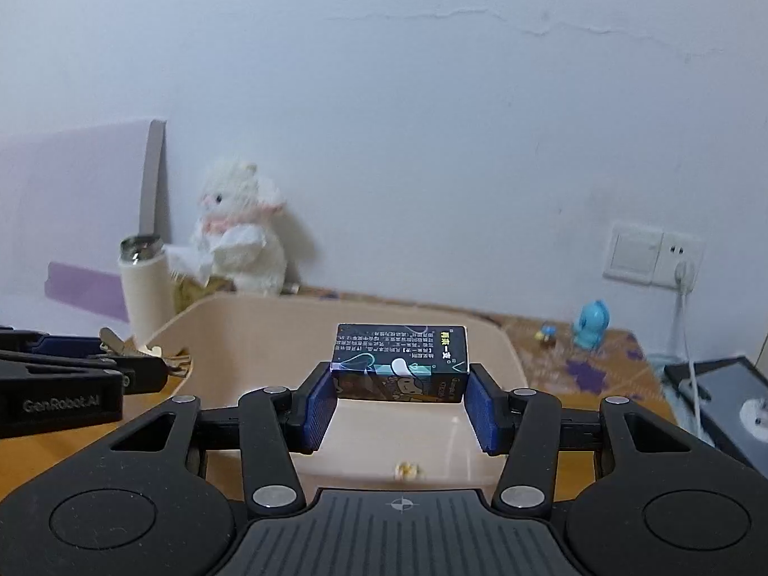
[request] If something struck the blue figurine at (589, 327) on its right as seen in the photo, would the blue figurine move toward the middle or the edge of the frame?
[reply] The middle.
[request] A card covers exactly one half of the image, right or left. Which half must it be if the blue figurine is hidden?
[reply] Right.
